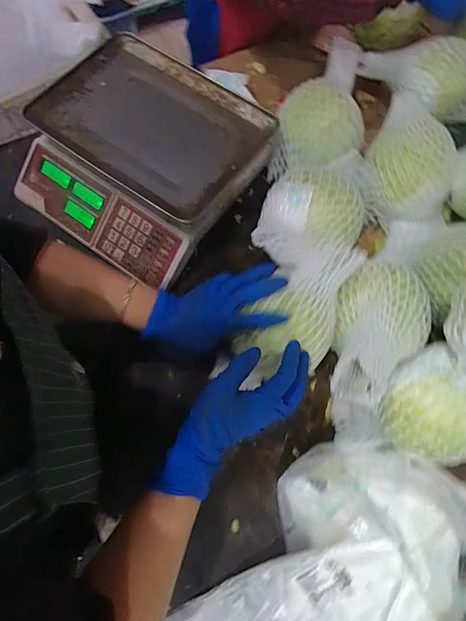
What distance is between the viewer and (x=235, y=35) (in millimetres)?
753

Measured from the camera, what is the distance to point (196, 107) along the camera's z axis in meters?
0.562

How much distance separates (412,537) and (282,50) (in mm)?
859

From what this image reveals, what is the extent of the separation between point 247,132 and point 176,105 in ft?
0.398

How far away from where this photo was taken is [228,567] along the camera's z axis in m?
0.446

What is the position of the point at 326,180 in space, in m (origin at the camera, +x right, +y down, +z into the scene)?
(0.123, -0.172, 0.472)

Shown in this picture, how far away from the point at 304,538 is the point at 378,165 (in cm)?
53.6

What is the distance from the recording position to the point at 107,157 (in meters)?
0.513

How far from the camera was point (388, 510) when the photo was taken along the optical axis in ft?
1.488

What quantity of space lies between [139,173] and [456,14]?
2.004ft

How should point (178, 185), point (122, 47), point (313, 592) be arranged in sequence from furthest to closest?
point (122, 47) > point (178, 185) > point (313, 592)

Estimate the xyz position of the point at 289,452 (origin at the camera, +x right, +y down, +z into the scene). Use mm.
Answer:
(77, 195, 492)

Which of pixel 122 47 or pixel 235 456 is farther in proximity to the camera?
pixel 122 47

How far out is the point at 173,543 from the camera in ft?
1.093

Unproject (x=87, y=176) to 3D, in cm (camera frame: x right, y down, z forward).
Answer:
(-22.4, -20.6, 55.0)

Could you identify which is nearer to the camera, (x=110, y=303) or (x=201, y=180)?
(x=110, y=303)

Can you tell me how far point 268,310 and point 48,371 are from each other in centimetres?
23.5

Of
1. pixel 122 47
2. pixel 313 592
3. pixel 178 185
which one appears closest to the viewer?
pixel 313 592

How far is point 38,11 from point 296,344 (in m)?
0.761

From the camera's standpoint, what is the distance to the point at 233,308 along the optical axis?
1.439ft

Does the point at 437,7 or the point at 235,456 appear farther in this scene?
the point at 437,7

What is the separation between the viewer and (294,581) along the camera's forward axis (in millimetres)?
429

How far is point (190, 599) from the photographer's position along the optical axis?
0.433 metres
